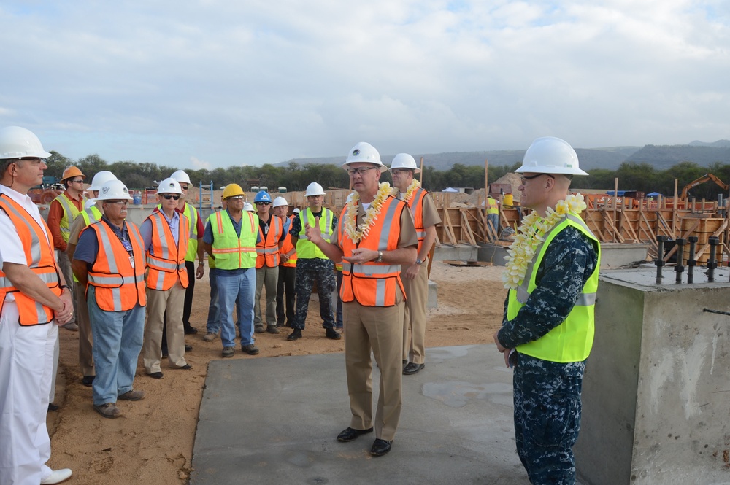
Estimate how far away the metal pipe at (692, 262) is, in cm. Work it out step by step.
Endpoints: (693, 236), (690, 283)
Physical span ≈ 28.4 cm
Apparent span = √((693 - 690)² + (283 - 236)²) = 47 px
Focal length ≈ 540 px
Distance = focal length · physical span / apparent span = 540 · 28.4 / 47 = 326.3 cm
